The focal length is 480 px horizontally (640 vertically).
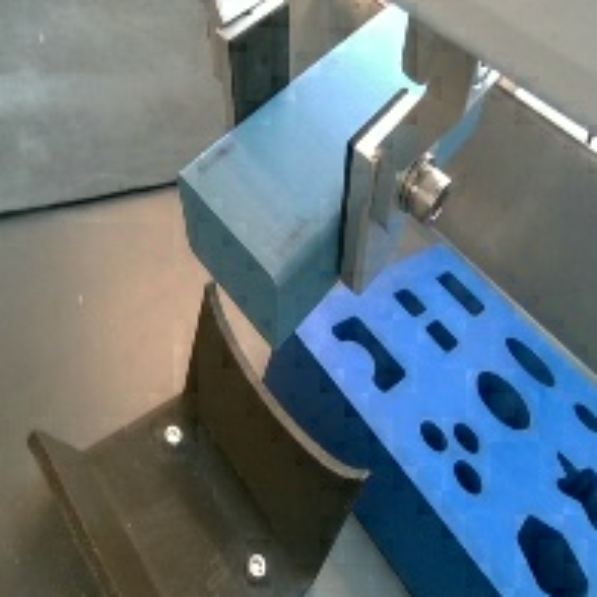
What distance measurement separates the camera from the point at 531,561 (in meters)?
0.300

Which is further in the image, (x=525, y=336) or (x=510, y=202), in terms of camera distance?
(x=510, y=202)

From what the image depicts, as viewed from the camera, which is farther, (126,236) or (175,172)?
(175,172)

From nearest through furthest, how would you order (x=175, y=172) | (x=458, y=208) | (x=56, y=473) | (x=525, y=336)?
(x=56, y=473) < (x=525, y=336) < (x=175, y=172) < (x=458, y=208)

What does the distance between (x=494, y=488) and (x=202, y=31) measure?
1.419 ft

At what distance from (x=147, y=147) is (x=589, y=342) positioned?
49.7cm

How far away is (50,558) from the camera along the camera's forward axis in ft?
0.743

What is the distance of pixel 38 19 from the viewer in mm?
381

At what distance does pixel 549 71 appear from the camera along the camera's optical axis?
0.066m

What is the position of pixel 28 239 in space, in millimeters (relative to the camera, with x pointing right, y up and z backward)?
(-204, 34, -353)

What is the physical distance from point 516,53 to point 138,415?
0.896 ft

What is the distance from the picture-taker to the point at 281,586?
0.828 feet

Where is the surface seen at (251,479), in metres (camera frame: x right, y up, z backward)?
(-0.028, -0.080, -0.278)

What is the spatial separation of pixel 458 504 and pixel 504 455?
61 millimetres

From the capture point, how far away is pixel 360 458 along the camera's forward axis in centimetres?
29.5

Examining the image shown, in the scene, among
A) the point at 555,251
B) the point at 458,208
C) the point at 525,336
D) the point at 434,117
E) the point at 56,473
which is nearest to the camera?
the point at 434,117

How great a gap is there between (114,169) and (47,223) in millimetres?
74

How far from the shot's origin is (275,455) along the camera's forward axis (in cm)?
26.0

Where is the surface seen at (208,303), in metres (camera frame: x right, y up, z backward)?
(-0.052, -0.002, -0.274)

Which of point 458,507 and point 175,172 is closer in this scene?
point 458,507

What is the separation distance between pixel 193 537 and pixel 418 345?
0.629 ft

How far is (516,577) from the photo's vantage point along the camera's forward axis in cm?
25.4

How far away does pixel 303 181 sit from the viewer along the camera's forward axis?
13.1 cm
